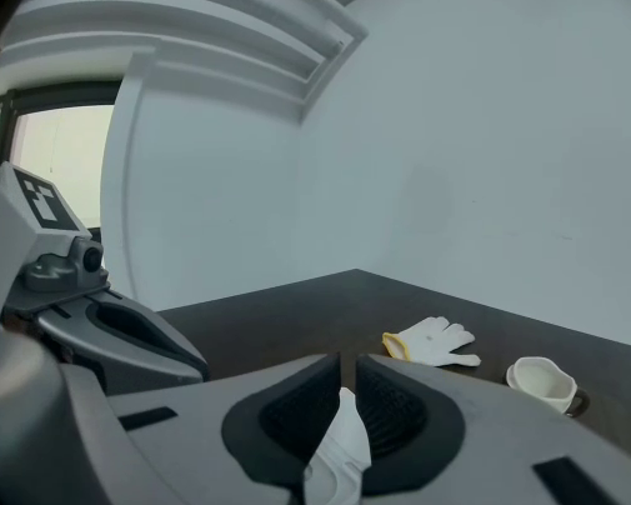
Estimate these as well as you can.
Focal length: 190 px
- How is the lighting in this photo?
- The lighting is soft and even, with a cool bluish tint on the walls.
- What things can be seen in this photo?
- A glove, a cup, a dark table, gripper parts, a white object in the gripper, walls and a window-like opening
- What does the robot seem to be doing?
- It seems to be holding a white object in its gripper over a dark table.
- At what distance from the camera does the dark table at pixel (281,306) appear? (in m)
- about 0.495 m
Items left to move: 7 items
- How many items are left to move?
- 7 items
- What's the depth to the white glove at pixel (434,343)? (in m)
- about 0.292 m
